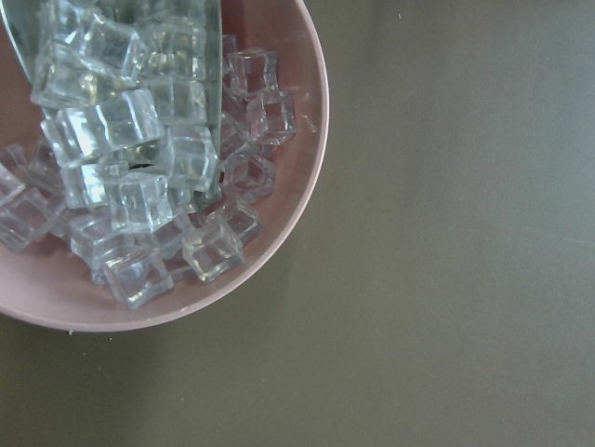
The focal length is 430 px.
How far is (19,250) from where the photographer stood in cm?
22.2

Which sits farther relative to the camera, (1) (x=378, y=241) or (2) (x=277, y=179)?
(1) (x=378, y=241)

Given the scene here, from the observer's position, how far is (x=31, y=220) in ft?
0.725

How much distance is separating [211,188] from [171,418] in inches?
6.85

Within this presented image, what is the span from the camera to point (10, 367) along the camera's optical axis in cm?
27.6

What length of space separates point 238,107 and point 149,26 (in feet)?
0.204

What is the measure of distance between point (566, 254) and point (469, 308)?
0.275ft

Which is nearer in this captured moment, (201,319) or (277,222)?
(277,222)

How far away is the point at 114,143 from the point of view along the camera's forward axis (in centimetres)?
19.4

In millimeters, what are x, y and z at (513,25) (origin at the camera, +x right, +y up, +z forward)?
(155, 141, 308)

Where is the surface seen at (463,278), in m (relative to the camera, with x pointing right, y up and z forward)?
(0.117, -0.040, 0.306)

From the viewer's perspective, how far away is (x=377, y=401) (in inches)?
11.83

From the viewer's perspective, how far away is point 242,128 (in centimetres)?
23.6

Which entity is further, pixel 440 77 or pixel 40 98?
pixel 440 77

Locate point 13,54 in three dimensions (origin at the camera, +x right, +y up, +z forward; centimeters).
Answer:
(-16.0, 9.4, 24.0)

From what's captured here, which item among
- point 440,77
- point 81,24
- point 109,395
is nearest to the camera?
point 81,24

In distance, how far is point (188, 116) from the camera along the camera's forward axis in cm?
20.1

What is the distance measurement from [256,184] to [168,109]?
68 mm

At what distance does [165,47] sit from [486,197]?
233 millimetres

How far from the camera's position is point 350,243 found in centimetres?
29.7

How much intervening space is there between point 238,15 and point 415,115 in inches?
5.41

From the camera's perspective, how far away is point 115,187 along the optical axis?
0.197 m

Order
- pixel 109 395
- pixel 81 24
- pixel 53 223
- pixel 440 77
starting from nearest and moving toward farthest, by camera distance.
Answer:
pixel 81 24
pixel 53 223
pixel 109 395
pixel 440 77
